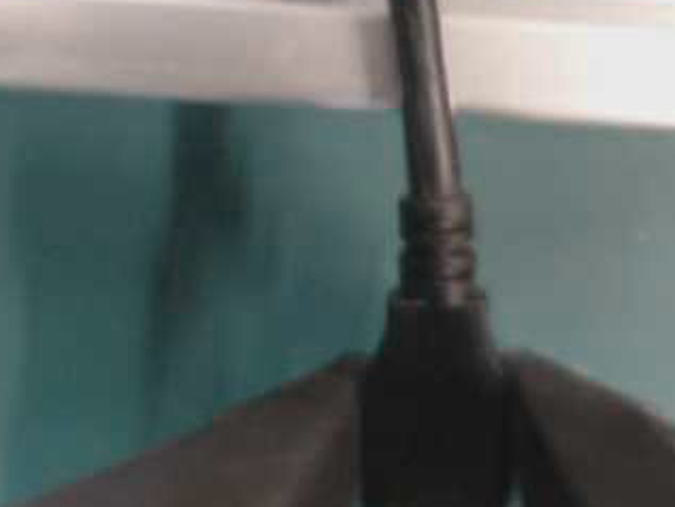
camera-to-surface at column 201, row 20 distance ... 6 inches
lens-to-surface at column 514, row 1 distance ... 6 inches
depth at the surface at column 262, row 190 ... 7 inches
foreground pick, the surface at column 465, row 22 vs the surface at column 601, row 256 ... the surface at column 465, row 22
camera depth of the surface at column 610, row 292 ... 7 inches
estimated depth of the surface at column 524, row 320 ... 7 inches
